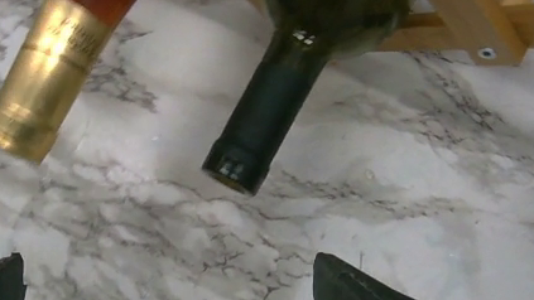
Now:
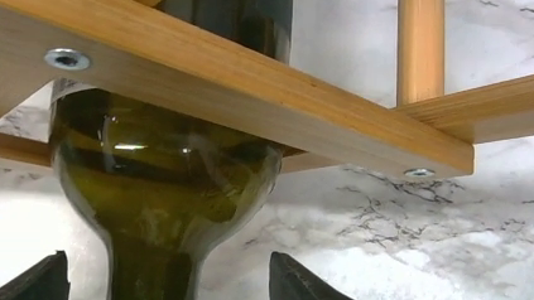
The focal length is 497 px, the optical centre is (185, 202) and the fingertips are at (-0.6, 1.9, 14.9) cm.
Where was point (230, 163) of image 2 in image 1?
[371, 7]
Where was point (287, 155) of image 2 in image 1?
[404, 26]
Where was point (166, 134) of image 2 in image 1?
out of view
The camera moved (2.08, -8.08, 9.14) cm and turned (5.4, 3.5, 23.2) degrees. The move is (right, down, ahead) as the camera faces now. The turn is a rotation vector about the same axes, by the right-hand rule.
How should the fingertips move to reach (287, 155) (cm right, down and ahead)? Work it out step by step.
In image 1: (404, 26)
Lens distortion: small
Without the rotation = (404, 26) rotated by (-5.4, -3.5, -23.2) degrees = (290, 17)
Shift in y = 17 − 155 = -138 px
Pixels from centre = 17 − 202 = -185 px
Depth = (focal length × move down − pixels from centre × move ahead) / shift = (497 × (-8.08) − (-185) × 9.14) / (-138) = (-4015.76 − (-1690.9)) / (-138) = -2324.86 / (-138) = 16.8 cm
Right of the camera = (x − centre x) × depth / focal length = (287 − 185) × 16.8 / 497 = 3.4 cm
Down from the camera = (y − centre y) × depth / focal length = (155 − 202) × 16.8 / 497 = -1.6 cm
From the fingertips = (right, down, depth) − fingertips = (3.4, -1.6, 16.8) − (-0.6, 1.9, 14.9) = (4.0, -3.5, 1.9) cm
Between the fingers? no
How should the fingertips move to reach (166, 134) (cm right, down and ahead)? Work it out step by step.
In image 1: out of view, so can't triangulate
Depth ≈ 13.2 cm
Right of the camera = (x − centre x) × depth / focal length = (166 − 185) × 13.2 / 497 = -0.5 cm
Down from the camera = (y − centre y) × depth / focal length = (134 − 202) × 13.2 / 497 = -1.8 cm
From the fingertips = (right, down, depth) − fingertips = (-0.5, -1.8, 13.2) − (-0.6, 1.9, 14.9) = (0.1, -3.7, -1.7) cm
Between the fingers? no
